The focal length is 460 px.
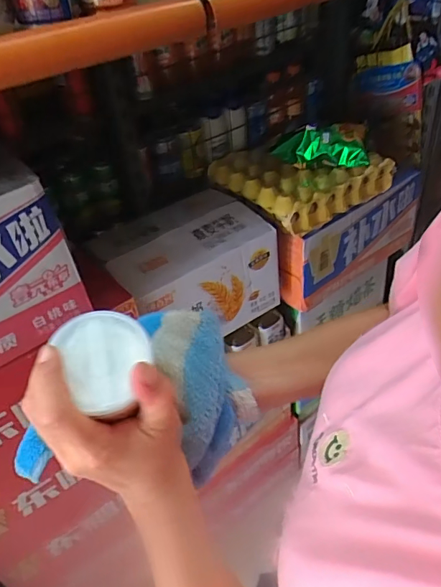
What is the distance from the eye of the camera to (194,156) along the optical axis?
40.19 inches

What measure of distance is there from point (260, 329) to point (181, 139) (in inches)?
17.65

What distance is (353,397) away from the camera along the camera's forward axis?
0.323 m

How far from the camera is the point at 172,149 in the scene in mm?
978

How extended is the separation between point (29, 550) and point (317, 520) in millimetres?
789

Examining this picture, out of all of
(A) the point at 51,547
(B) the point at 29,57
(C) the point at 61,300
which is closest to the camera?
(B) the point at 29,57

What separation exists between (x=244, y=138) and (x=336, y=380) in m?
0.845

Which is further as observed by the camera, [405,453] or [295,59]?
[295,59]

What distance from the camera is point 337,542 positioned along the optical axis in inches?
9.79

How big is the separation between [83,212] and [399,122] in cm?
78.8

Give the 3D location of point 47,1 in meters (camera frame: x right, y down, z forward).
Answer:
(-0.168, -0.283, 0.445)

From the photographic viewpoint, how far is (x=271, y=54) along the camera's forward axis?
1044mm

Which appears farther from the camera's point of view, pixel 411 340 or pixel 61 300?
pixel 61 300

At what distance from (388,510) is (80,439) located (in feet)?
0.557

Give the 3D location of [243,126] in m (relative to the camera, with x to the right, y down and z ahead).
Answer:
(0.052, -0.387, 1.064)

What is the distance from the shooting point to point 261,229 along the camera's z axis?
34.92 inches

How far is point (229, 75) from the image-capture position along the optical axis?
1001mm

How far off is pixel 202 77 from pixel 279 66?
9.25 inches

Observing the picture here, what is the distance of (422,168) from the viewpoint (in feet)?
3.733

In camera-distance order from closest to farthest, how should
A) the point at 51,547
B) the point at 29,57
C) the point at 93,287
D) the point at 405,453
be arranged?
1. the point at 405,453
2. the point at 29,57
3. the point at 93,287
4. the point at 51,547

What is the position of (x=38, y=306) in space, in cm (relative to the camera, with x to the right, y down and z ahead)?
(-25.1, 1.8, 63.3)

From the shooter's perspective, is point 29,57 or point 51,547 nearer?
point 29,57

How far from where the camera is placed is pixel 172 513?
12.09 inches
